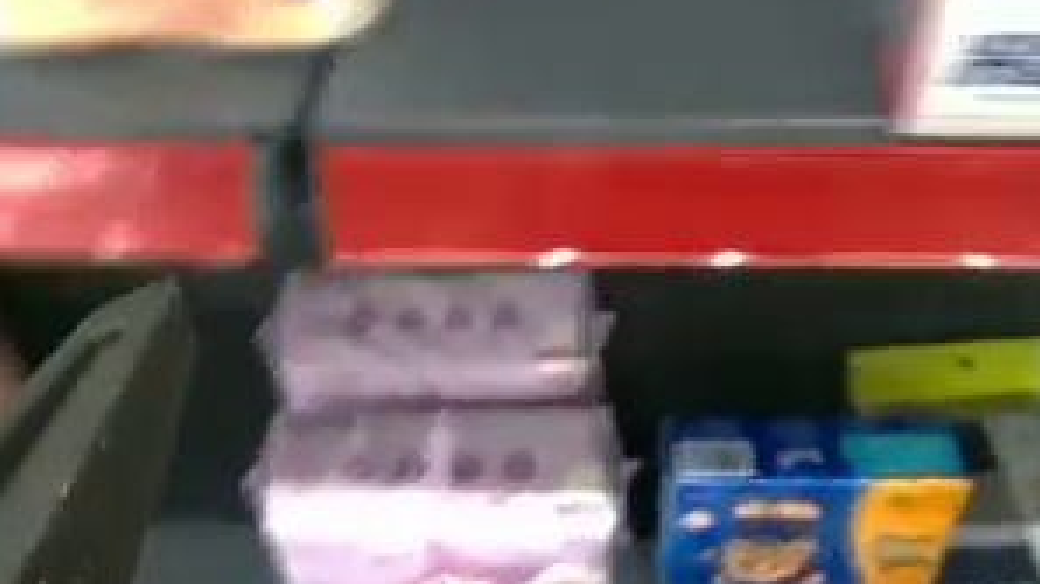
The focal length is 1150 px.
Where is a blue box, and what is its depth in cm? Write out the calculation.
Pixel: (814, 501)
Endpoints: (664, 513), (954, 521)
Apparent size = sqrt((954 - 664)**2 + (521 - 513)**2) = 290 px
Actual size ~ 15.8 cm
Depth = focal length * actual size / apparent size = 1150 * 15.8 / 290 = 62.7 cm
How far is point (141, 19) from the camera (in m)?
0.39
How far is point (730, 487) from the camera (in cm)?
60.2
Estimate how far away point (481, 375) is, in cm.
69.4
